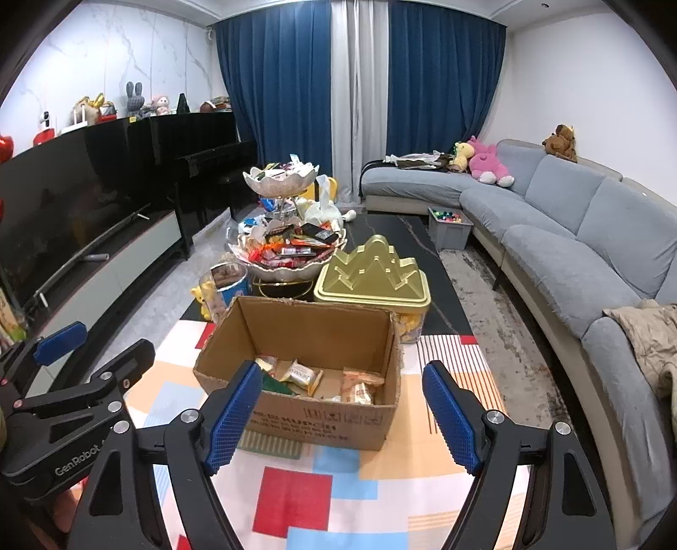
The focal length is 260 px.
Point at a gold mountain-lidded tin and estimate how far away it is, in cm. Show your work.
Pixel: (372, 275)
Opposite edges: (330, 259), (429, 306)
Apparent span = sqrt((429 - 330)^2 + (306 - 259)^2) = 110 px
Physical span: about 19.2 cm
Depth = focal length * physical span / apparent span = 260 * 19.2 / 110 = 45.4 cm
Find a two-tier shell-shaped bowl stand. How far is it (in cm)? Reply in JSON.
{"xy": [292, 254], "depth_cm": 55.7}
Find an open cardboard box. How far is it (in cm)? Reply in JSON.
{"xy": [322, 423], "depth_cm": 27.6}
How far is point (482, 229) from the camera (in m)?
1.410
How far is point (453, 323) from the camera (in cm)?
53.7
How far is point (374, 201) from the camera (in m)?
1.875
